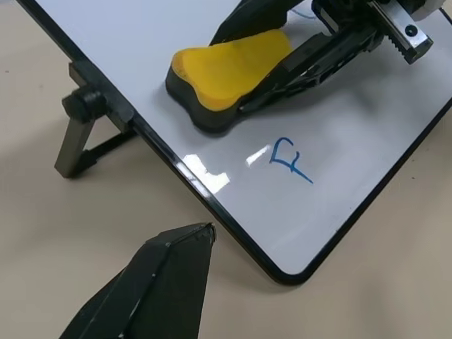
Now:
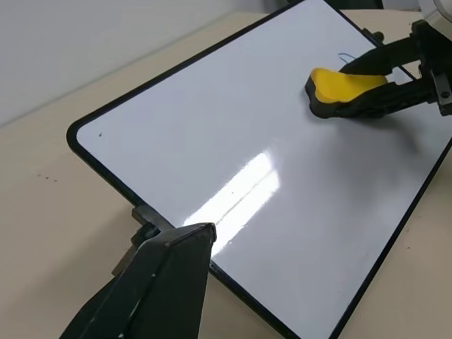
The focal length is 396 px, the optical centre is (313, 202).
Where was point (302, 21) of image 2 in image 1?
out of view
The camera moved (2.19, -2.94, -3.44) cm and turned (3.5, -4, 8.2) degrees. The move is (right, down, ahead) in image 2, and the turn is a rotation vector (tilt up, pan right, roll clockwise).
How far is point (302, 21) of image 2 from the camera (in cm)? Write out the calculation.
Same point in image 1: out of view, so can't triangulate
Estimated depth ≈ 34.0 cm
